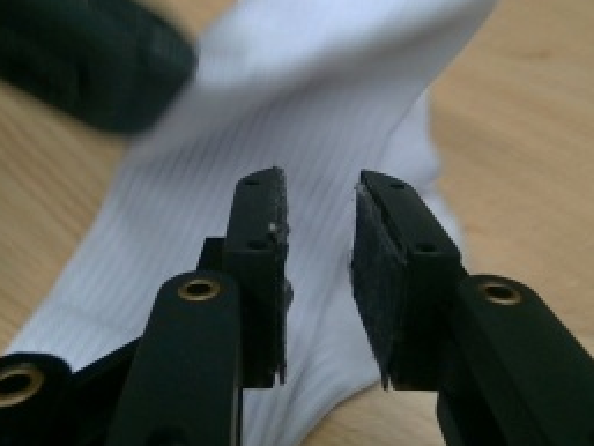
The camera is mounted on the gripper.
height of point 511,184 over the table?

Its height is 0mm.

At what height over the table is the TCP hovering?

I'd estimate 43mm.

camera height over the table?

The camera is at 139mm.

